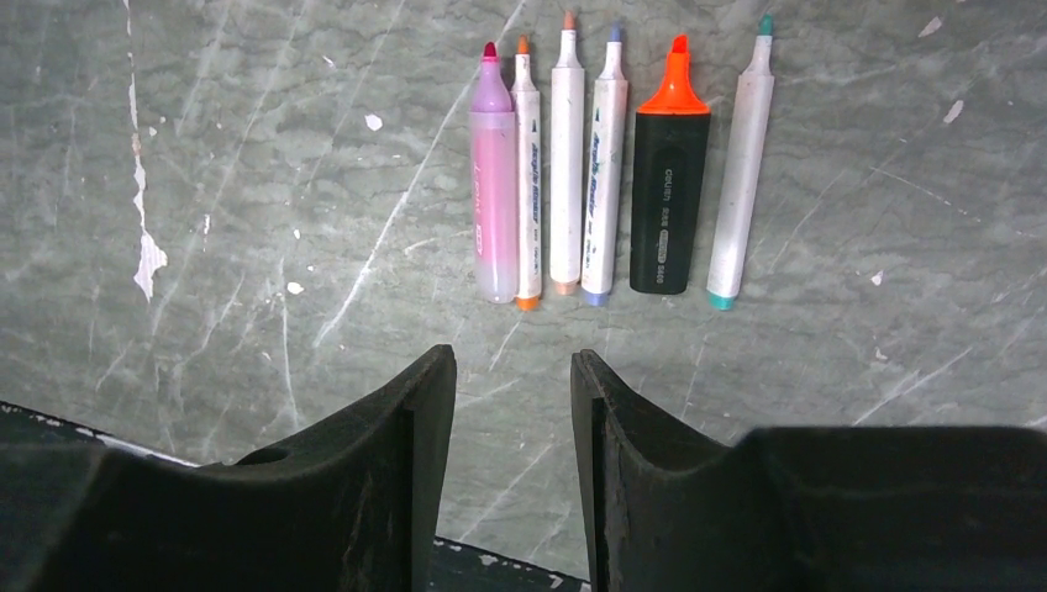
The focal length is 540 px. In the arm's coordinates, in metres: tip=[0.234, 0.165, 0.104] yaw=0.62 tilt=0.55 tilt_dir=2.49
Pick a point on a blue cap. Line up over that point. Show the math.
Blue cap: pixel (594, 299)
Going straight down, the gripper lands at: (556, 266)
Gap right in the image ≈ 0.017 m
Gap up in the image ≈ -0.013 m
Image right, in the arm's axes = (cos(yaw), sin(yaw)) = (cos(0.62), sin(0.62)) = (0.814, 0.581)
Image up, in the arm's axes = (-sin(yaw), cos(yaw)) = (-0.581, 0.814)
Move = gap right * image right + gap up * image up = 0.017 * (0.814, 0.581) + (-0.013) * (-0.581, 0.814) = (0.021, -0.001) m
New position = tip + move = (0.234, 0.165) + (0.021, -0.001) = (0.255, 0.164) m
Length of the move = sqrt(0.021^2 + (-0.001)^2) = 0.021 m
Already lined up (within 0.02 m)? 0.021 >= 0.02, so no
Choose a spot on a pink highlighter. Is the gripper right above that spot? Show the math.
Pink highlighter: pixel (492, 120)
Going straight down, the gripper lands at: (556, 266)
Gap right in the image ≈ -0.024 m
Gap up in the image ≈ 0.061 m
Image right, in the arm's axes = (cos(yaw), sin(yaw)) = (cos(0.62), sin(0.62)) = (0.814, 0.581)
Image up, in the arm's axes = (-sin(yaw), cos(yaw)) = (-0.581, 0.814)
Move = gap right * image right + gap up * image up = -0.024 * (0.814, 0.581) + 0.061 * (-0.581, 0.814) = (-0.055, 0.036) m
New position = tip + move = (0.234, 0.165) + (-0.055, 0.036) = (0.179, 0.201) m
Length of the move = sqrt((-0.055)^2 + 0.036^2) = 0.066 m
Lined up (within 0.02 m)? 0.066 >= 0.02, so no
